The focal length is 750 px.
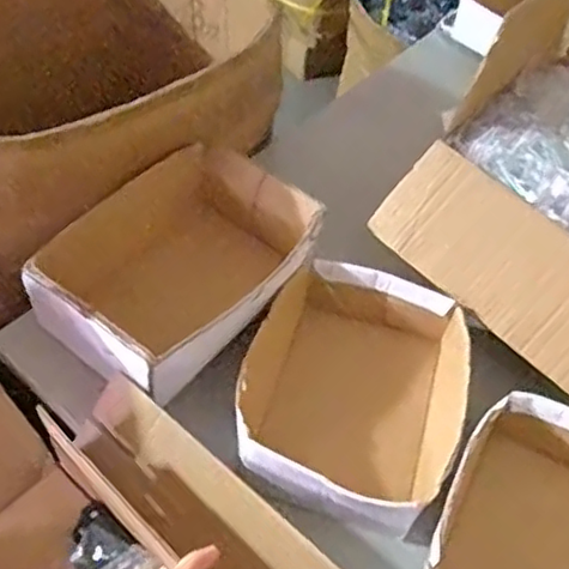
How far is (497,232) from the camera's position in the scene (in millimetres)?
752

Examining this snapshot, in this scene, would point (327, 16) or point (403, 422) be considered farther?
point (327, 16)

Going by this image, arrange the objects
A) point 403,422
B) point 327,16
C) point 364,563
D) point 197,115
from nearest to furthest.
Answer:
point 364,563, point 403,422, point 197,115, point 327,16

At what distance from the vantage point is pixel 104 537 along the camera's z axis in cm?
61.4

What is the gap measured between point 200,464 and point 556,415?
0.324 metres

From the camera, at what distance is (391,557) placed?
0.647 meters

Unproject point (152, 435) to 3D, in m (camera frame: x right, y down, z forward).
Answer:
(-0.116, 0.133, 0.658)

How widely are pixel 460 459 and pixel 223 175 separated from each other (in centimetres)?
39.0

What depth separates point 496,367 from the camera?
0.773m

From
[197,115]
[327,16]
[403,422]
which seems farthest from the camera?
[327,16]

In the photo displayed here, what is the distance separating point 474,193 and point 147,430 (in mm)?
403

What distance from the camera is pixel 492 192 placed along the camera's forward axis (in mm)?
764

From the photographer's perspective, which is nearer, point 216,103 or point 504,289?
point 504,289

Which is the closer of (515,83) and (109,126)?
(109,126)

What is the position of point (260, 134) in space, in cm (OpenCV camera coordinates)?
(-3.1, -19.5, 96.7)

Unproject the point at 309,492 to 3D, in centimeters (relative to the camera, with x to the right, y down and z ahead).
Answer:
(2.1, 17.4, 62.9)

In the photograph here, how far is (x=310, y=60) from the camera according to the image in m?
2.321

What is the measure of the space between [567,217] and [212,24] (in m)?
0.548

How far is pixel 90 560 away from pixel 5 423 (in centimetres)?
17.9

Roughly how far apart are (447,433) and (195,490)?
0.232 meters

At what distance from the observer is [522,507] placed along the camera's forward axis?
68.4 centimetres

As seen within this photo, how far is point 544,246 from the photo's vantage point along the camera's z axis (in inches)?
28.86

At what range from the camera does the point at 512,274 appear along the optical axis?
738 mm
